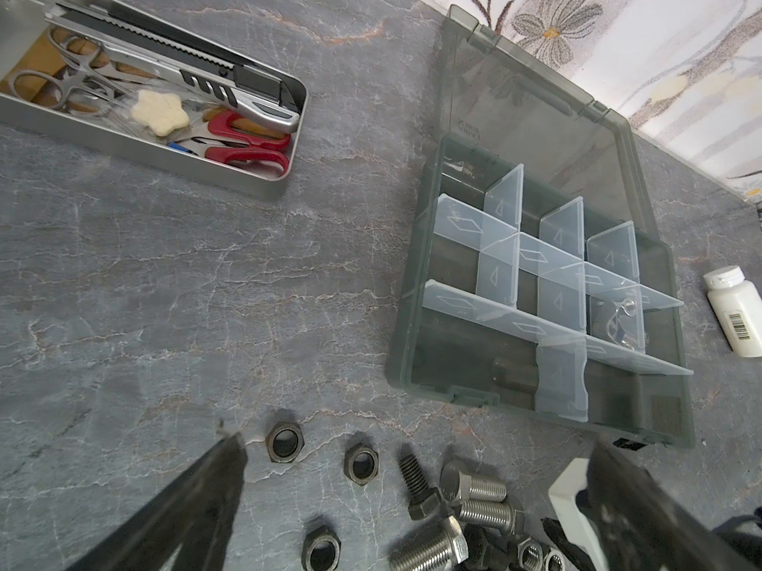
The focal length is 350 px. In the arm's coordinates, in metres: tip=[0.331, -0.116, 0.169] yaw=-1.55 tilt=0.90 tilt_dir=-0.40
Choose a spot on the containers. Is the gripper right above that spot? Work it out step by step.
Containers: pixel (497, 270)
Spot straight below the gripper: (304, 415)
Error right in the picture ~ 0.140 m
Error up in the picture ~ 0.102 m
Picture right, in the arm's axes = (cos(yaw), sin(yaw)) = (cos(-1.55), sin(-1.55)) = (0.021, -1.000)
Picture up, in the arm's axes = (-sin(yaw), cos(yaw)) = (1.000, 0.021)
Move = error right * picture right + error up * picture up = 0.140 * (0.021, -1.000) + 0.102 * (1.000, 0.021) = (0.105, -0.138) m
New position = tip + move = (0.331, -0.116) + (0.105, -0.138) = (0.436, -0.254) m
Distance to move = sqrt(0.105**2 + (-0.138)**2) = 0.173 m
Lined up (within 0.02 m)? 0.173 >= 0.02, so no
